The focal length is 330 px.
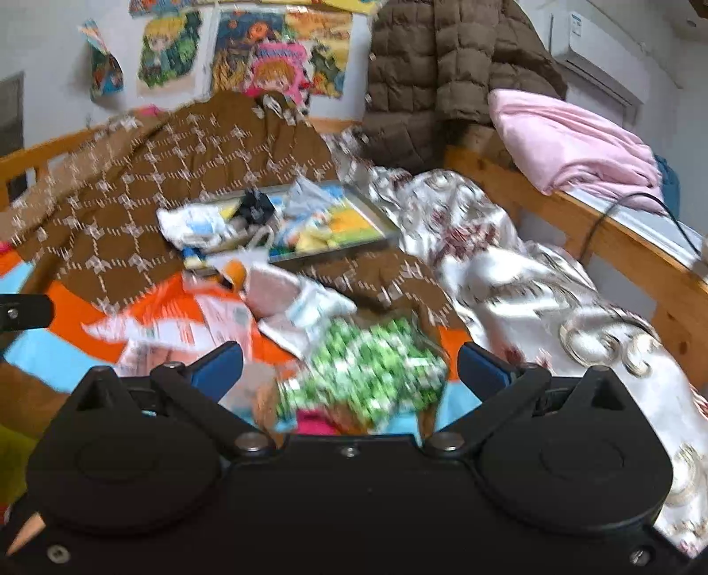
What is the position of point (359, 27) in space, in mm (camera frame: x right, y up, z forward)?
(-1, 1017, 1020)

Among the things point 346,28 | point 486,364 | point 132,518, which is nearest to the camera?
point 132,518

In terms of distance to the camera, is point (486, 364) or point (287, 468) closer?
point (287, 468)

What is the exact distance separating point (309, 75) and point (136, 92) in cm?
67.9

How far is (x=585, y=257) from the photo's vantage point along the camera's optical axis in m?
0.412

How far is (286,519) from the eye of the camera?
0.040m

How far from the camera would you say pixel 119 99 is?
0.860 meters

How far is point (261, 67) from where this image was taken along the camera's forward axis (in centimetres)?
100.1

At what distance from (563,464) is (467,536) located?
0.024 meters

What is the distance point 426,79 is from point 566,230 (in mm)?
570

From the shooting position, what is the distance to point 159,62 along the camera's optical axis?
2.806ft

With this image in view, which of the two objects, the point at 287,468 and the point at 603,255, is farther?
the point at 603,255

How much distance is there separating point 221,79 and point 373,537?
1.330 m

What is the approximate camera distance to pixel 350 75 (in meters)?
1.110

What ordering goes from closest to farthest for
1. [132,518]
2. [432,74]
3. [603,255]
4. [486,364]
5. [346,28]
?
[132,518] < [486,364] < [603,255] < [432,74] < [346,28]

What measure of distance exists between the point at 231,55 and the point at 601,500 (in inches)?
53.73

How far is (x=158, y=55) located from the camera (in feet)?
2.760

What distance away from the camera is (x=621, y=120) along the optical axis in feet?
4.460

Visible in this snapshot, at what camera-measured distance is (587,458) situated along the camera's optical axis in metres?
0.045

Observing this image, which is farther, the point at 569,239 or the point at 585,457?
the point at 569,239

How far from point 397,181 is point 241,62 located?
2.568ft

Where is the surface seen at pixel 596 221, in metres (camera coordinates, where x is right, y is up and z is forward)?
(0.347, 0.093, 0.388)

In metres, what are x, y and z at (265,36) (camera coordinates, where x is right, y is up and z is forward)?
(-0.349, 0.926, 0.945)
